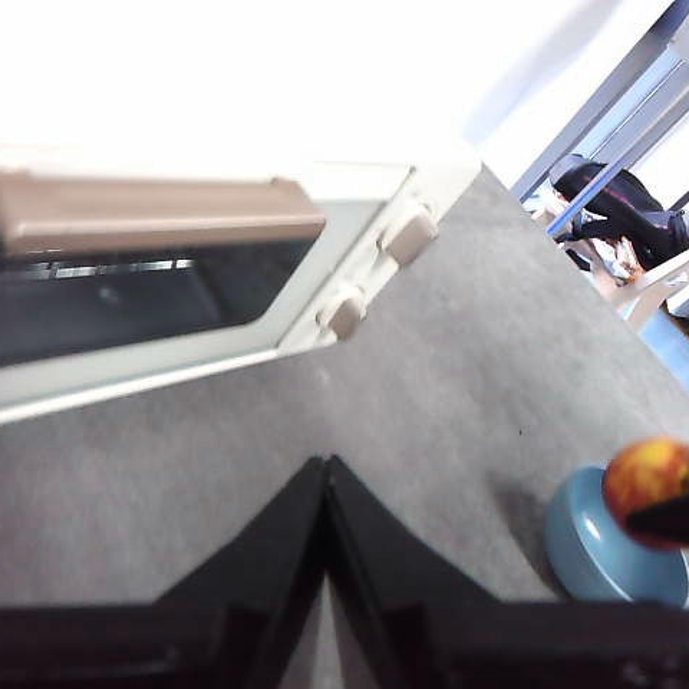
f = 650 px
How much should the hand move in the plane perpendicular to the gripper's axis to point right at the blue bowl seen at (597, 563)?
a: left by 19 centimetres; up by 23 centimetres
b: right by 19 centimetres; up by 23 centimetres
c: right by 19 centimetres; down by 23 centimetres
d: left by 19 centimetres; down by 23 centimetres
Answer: c: right by 19 centimetres; down by 23 centimetres
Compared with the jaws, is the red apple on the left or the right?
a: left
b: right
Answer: b: right
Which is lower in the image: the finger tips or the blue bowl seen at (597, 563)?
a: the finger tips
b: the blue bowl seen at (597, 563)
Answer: b: the blue bowl seen at (597, 563)
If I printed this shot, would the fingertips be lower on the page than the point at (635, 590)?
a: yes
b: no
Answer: b: no
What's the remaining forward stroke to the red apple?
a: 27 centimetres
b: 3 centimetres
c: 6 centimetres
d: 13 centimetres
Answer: a: 27 centimetres
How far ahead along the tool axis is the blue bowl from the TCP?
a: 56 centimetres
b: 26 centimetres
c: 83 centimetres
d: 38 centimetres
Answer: b: 26 centimetres
